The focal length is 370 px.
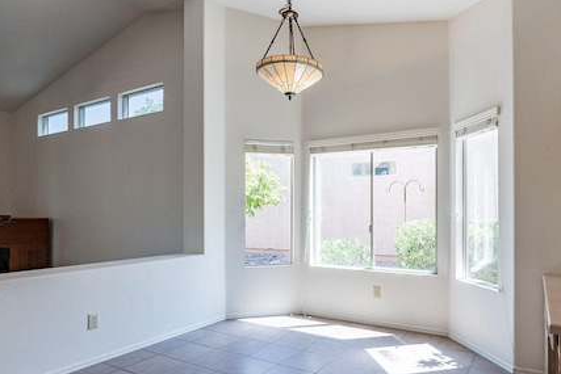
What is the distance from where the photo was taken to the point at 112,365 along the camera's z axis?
10.7 feet

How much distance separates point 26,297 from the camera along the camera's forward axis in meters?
2.97

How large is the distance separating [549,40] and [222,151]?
3314 mm

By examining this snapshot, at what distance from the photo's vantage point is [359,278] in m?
4.07

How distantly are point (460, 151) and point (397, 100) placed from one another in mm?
891

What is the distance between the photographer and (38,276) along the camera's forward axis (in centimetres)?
306

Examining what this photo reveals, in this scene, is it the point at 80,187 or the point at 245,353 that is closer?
the point at 245,353

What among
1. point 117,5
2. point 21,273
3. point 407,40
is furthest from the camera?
point 117,5

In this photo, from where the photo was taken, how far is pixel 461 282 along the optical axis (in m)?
3.36

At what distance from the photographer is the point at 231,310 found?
436 cm

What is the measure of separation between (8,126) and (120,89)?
9.89 ft

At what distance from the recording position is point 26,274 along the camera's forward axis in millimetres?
3111

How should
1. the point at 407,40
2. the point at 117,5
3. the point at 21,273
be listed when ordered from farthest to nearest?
the point at 117,5 > the point at 407,40 > the point at 21,273

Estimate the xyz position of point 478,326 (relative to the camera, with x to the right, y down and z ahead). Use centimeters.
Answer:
(183, 128, 310)

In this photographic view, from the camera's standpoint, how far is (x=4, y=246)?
18.5ft

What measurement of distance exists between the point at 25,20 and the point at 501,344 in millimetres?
6239

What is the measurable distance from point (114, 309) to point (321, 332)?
6.46 feet

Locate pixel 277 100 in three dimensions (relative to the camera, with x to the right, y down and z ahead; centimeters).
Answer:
(0, -102, 453)

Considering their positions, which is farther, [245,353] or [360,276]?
[360,276]

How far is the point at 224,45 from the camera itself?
452 centimetres

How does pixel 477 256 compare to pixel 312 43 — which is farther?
pixel 312 43

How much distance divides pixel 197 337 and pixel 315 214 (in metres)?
1.87

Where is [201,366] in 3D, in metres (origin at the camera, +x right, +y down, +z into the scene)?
(-0.64, 1.51, 3.12)
